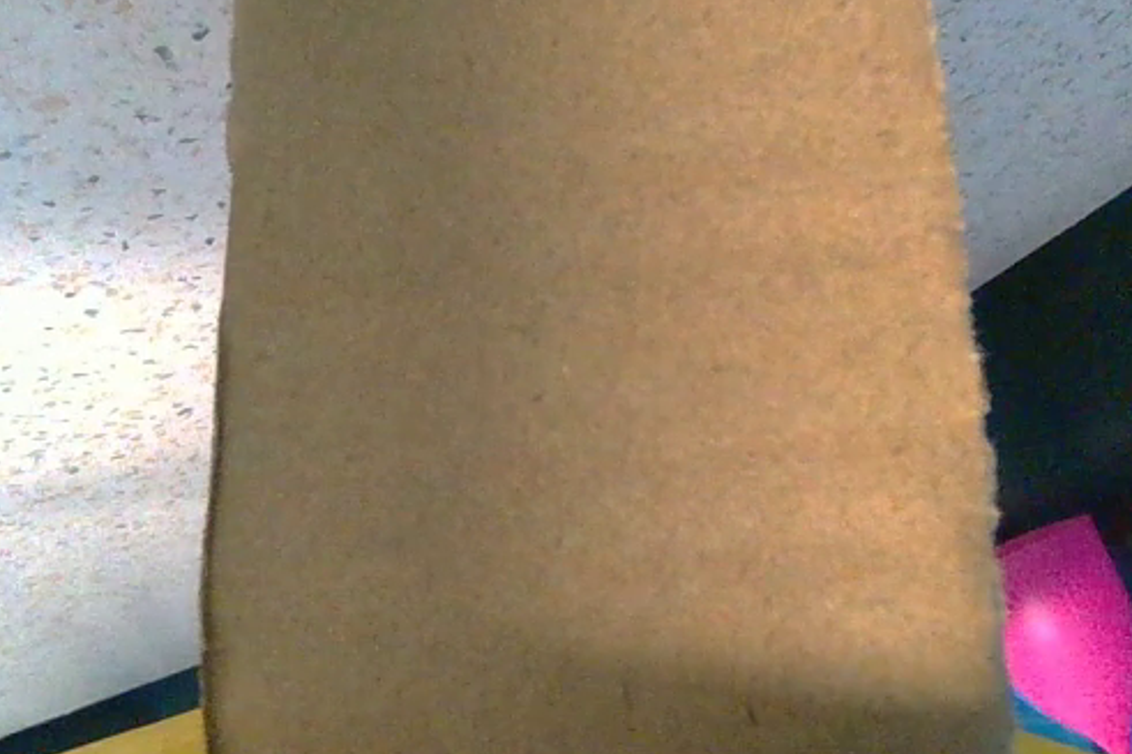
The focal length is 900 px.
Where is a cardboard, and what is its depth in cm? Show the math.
Position in the image: (582, 425)
Endpoints: (217, 401), (983, 401)
Span in the image = 983 - 217 = 766 px
Actual span ≈ 5.1 cm
Depth = focal length · actual span / span in the image = 900 · 5.1 / 766 = 6.0 cm
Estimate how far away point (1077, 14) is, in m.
0.228
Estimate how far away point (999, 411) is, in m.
0.552
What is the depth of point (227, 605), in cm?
6.0
